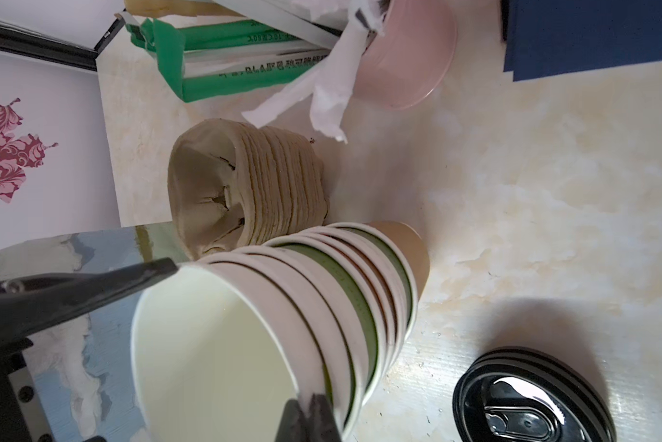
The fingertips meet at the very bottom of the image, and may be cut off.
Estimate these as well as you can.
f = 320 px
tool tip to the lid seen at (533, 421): 21.5 centimetres
